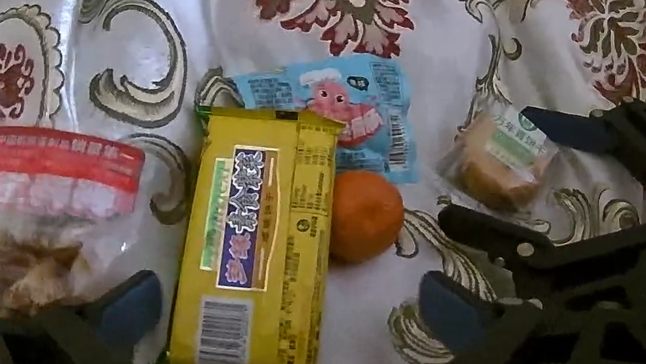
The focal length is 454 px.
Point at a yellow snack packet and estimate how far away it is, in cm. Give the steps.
Pixel: (256, 249)
Edge pixels: (183, 251), (327, 258)
Span in the image = √((327 − 183)² + (258 − 251)²) = 144 px
True span ≈ 4.9 cm
Distance from the camera = focal length × true span ÷ span in the image = 454 × 4.9 ÷ 144 = 15.4 cm
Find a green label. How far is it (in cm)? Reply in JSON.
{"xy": [511, 141], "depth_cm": 20.7}
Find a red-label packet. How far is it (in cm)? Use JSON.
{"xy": [60, 176], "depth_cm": 13.4}
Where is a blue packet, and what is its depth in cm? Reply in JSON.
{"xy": [347, 101], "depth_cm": 20.4}
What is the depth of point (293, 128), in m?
0.172
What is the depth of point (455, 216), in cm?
18.7
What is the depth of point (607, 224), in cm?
18.5
